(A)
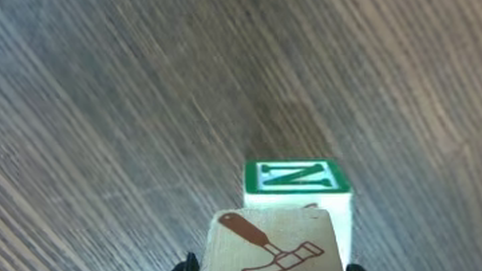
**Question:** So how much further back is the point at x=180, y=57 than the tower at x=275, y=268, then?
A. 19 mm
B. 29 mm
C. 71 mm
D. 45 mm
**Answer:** D

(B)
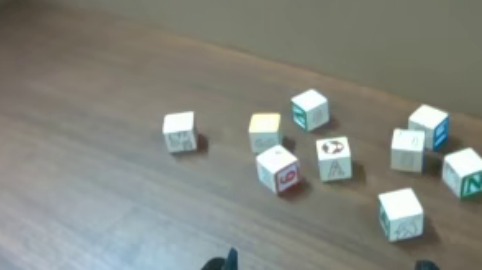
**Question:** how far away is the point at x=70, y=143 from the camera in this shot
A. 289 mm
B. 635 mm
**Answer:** B

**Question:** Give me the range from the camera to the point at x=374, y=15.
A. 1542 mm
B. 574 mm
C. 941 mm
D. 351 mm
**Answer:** B

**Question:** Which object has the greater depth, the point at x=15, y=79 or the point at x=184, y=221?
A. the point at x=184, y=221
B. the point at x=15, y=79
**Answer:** B

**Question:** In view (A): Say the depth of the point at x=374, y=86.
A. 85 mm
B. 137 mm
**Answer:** B

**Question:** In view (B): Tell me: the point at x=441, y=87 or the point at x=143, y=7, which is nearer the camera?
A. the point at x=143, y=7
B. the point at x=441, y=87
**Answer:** B

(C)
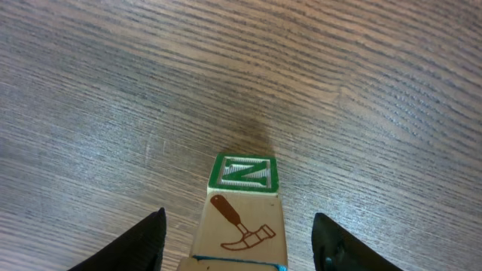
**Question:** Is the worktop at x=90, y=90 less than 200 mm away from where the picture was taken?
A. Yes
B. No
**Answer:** A

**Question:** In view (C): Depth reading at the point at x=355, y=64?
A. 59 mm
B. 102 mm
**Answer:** B

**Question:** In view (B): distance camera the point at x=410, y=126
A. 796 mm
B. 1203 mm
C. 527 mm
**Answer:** C

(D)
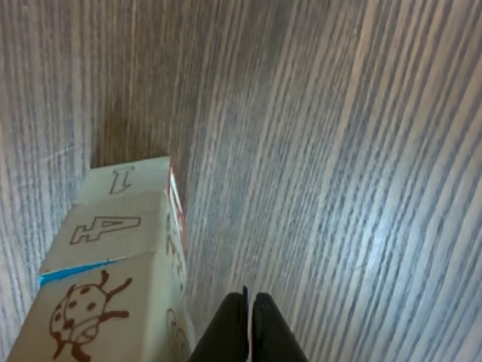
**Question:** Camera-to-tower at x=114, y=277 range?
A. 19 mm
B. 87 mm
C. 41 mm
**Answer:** B

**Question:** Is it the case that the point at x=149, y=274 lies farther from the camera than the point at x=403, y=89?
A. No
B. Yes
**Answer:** A

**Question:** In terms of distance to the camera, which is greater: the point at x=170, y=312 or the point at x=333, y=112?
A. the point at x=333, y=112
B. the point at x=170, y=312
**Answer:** A

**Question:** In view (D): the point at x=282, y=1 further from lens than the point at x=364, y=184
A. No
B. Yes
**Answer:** A

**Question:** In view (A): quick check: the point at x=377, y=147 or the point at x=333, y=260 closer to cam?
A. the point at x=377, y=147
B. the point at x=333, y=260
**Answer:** B

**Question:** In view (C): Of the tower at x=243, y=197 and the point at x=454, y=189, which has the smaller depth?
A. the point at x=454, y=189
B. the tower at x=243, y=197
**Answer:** B

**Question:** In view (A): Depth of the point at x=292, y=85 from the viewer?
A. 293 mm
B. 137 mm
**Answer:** B

